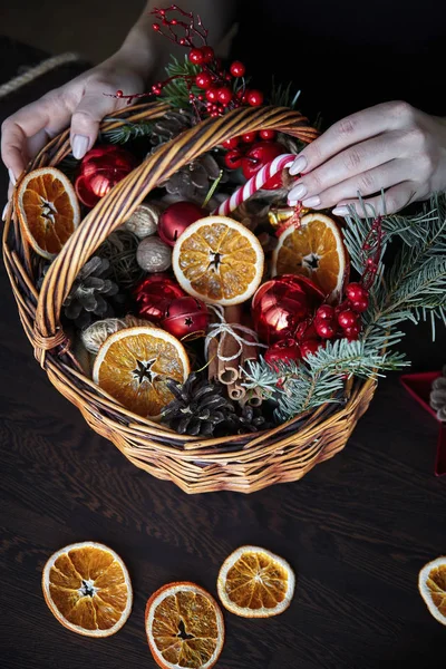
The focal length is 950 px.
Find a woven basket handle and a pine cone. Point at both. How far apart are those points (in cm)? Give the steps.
Woven basket handle: at (135, 194), depth ≈ 58.3 cm
Pine cone: at (196, 407), depth ≈ 61.6 cm
Difference across the image ≈ 13.9 cm
Depth difference = 61.6 - 58.3 = 3.3 cm
Distance = sqrt(difference across the image^2 + depth difference^2) = sqrt(13.9^2 + 3.3^2) = 14.3 cm
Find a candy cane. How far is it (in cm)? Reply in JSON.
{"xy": [254, 183], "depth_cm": 64.6}
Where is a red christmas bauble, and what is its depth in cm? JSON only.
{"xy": [283, 306], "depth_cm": 62.8}
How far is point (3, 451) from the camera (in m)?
0.690
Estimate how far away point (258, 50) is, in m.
0.821
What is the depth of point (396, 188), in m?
0.640
